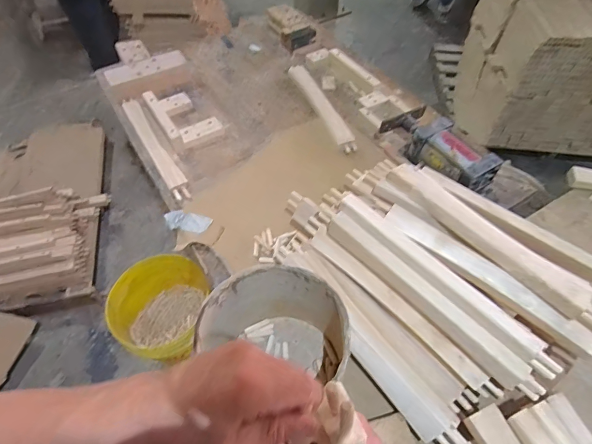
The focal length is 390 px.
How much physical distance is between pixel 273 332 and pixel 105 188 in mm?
1508

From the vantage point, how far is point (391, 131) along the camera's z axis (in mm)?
1014

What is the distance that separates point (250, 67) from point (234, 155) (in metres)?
0.387

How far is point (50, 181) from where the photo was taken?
1.856 m

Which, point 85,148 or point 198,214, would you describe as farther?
point 85,148

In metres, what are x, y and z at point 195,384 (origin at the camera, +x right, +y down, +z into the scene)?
(-0.068, 0.109, 0.261)

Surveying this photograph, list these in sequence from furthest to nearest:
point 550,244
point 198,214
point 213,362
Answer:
1. point 198,214
2. point 550,244
3. point 213,362

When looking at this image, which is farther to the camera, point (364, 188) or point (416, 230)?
point (364, 188)

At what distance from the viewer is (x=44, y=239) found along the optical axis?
147.5 centimetres

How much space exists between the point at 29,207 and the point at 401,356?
5.137ft

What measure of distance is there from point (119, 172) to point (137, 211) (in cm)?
24.2

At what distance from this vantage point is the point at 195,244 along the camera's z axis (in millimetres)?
827

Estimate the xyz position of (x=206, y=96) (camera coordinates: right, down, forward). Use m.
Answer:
(-0.264, -0.370, 1.139)

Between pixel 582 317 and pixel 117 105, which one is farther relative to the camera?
pixel 117 105

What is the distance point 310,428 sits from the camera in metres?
0.283

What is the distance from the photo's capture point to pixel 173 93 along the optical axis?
1131mm

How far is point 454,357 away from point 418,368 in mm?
65

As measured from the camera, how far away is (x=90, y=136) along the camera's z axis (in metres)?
1.968

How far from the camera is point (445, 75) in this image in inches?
86.06

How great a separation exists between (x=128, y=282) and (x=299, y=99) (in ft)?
2.651

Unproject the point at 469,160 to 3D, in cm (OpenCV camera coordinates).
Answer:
(37.3, -13.1, 83.1)

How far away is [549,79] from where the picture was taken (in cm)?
156.7

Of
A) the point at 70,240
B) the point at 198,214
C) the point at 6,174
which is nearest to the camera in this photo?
the point at 198,214
